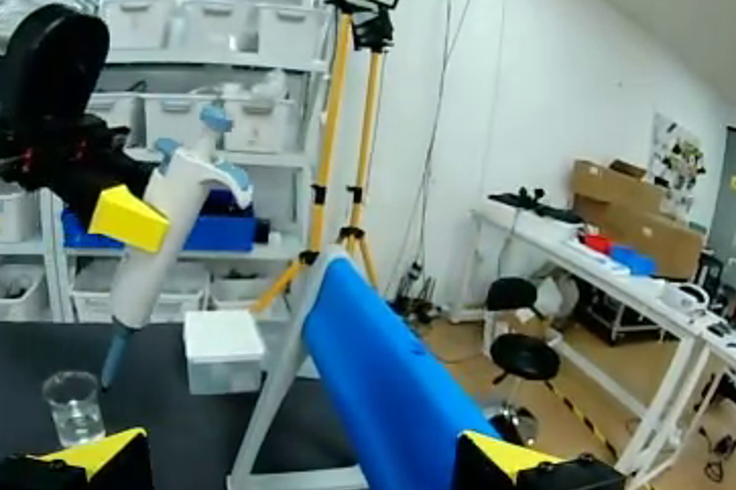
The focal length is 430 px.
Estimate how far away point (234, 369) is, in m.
0.56
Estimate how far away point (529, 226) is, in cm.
194.2
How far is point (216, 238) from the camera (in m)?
1.76
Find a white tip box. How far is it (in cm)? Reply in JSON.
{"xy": [222, 354], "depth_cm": 55.4}
